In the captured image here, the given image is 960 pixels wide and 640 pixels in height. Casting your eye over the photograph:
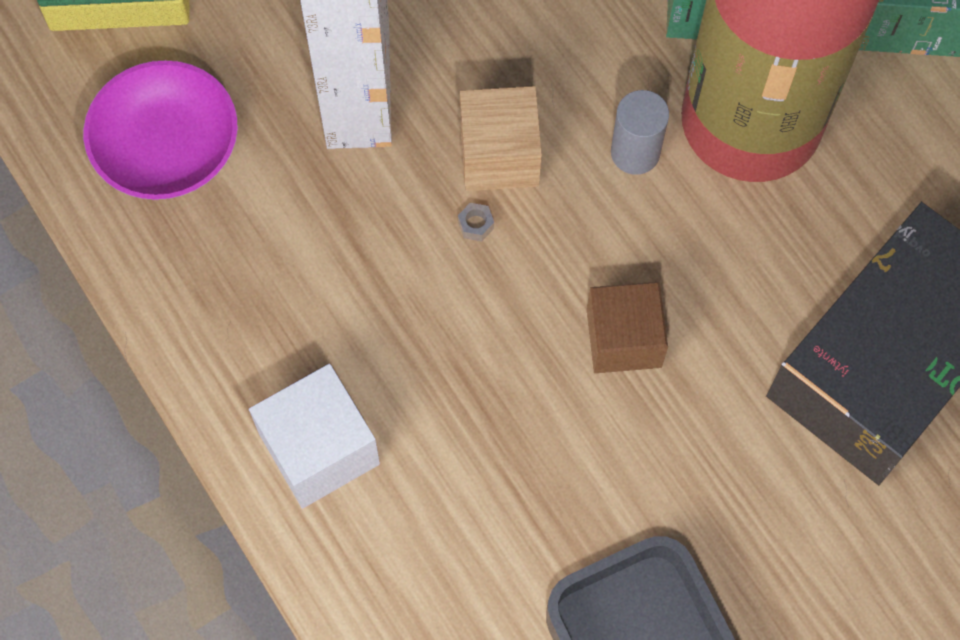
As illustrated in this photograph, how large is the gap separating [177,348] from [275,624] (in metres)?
0.657

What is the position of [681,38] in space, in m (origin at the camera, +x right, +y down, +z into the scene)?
(0.126, -0.176, 1.124)

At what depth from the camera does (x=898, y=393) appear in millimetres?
981

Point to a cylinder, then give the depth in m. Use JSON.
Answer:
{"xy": [639, 132], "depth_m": 1.044}

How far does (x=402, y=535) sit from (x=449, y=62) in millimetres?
301

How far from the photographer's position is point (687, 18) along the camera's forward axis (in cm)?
110.0

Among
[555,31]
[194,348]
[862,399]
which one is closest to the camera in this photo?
[862,399]

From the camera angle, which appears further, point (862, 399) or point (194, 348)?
point (194, 348)

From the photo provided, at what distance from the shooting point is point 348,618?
99.9 cm

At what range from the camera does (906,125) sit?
3.623ft

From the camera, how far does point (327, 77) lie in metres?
1.011

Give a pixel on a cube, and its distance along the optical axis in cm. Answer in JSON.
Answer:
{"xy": [315, 436], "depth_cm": 98.2}

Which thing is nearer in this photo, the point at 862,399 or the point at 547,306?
the point at 862,399

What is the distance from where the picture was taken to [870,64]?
1.119 meters

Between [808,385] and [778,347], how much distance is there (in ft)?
0.240

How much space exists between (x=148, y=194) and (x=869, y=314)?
42.3cm

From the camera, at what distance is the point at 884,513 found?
1020 mm

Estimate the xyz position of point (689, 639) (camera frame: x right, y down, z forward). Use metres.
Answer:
(0.116, 0.176, 0.993)

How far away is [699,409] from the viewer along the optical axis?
3.416 ft
